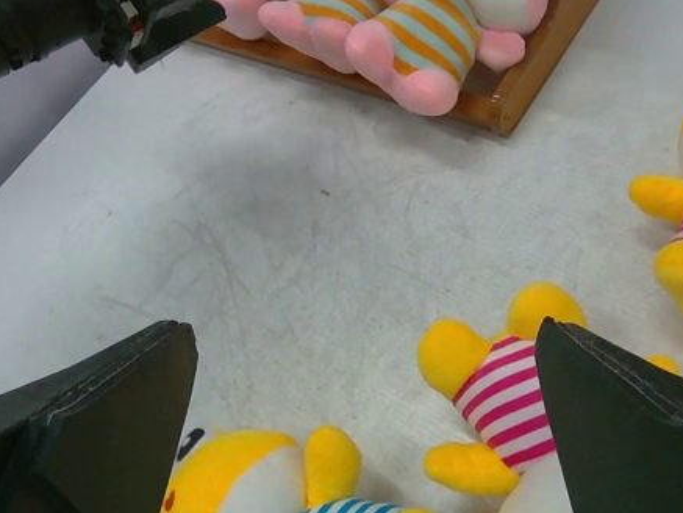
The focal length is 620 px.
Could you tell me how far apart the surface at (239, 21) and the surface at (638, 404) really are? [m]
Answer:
0.555
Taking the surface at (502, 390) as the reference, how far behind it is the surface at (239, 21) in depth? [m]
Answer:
0.257
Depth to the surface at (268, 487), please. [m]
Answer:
0.332
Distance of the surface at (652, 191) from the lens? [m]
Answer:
0.357
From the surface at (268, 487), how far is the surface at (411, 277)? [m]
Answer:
0.183
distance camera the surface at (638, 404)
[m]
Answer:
0.094
